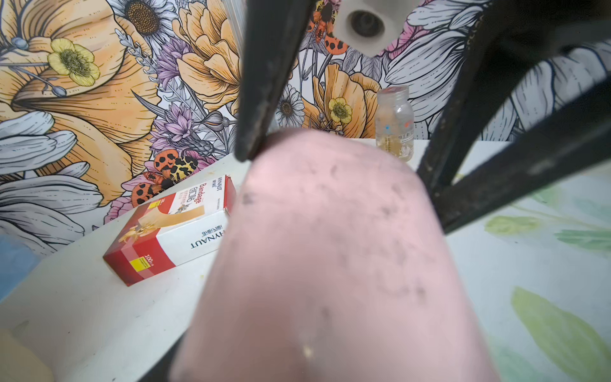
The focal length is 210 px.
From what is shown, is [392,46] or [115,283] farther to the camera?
[392,46]

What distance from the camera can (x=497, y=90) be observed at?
0.067 meters

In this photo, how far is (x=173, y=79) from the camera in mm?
460

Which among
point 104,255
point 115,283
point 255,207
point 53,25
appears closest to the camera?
point 255,207

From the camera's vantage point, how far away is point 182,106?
48.0 centimetres

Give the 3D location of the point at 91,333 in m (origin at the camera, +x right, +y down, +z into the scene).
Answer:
(-0.194, 0.131, 0.201)

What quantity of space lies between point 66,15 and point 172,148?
24.1 cm

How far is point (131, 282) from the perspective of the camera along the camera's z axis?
23.9 centimetres

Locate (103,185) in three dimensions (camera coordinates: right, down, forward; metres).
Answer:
(-0.362, 0.001, 0.398)

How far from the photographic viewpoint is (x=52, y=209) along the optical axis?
35.4 cm

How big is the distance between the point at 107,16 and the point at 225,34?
0.235 m

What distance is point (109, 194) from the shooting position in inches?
15.95

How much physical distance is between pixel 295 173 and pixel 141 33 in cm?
53.9

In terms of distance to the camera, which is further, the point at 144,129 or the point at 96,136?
the point at 144,129

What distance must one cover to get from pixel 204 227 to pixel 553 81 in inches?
18.67

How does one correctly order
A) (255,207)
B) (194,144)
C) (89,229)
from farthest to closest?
1. (194,144)
2. (89,229)
3. (255,207)

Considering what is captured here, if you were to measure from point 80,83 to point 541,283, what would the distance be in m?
0.611

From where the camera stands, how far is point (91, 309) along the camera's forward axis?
22.5 cm

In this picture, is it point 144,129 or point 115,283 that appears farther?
point 144,129

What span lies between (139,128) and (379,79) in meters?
0.480

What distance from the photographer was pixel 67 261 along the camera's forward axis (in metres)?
0.318

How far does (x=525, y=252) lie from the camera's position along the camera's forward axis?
16.3 centimetres

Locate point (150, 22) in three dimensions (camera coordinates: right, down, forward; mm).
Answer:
(-290, -297, 418)
